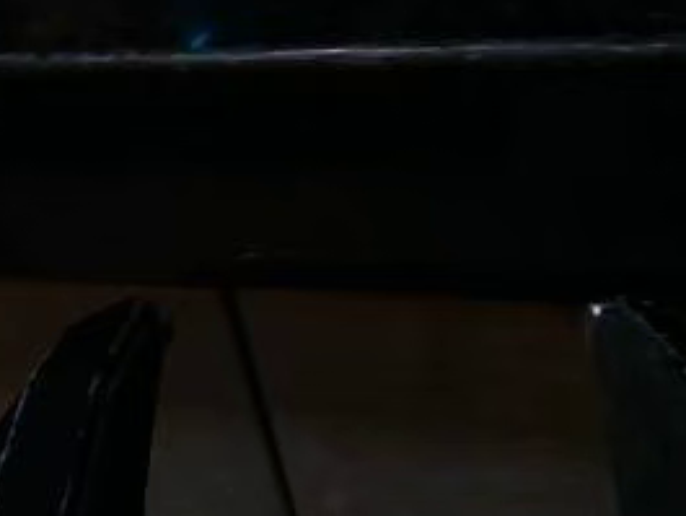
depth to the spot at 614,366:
103 millimeters
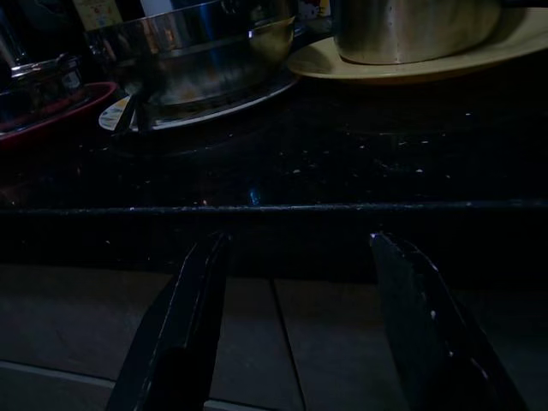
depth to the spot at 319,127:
238 millimeters
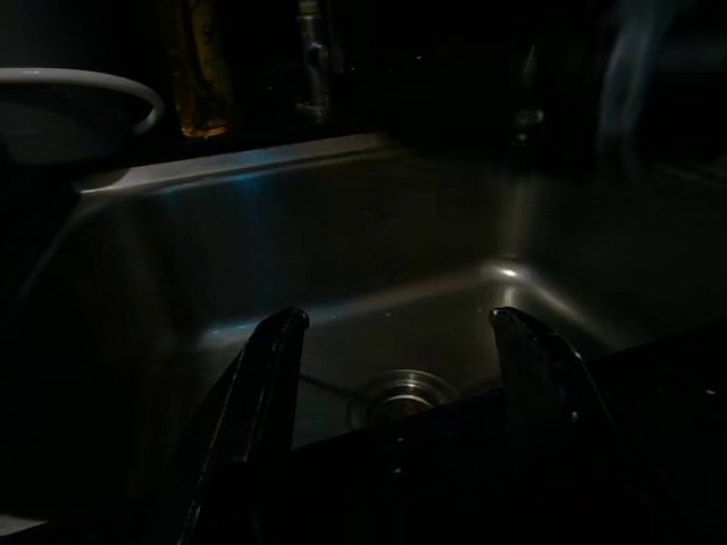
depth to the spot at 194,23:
406 millimeters
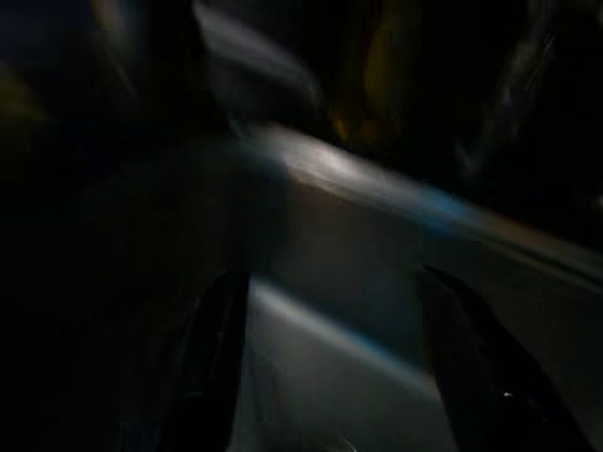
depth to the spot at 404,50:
331 millimeters
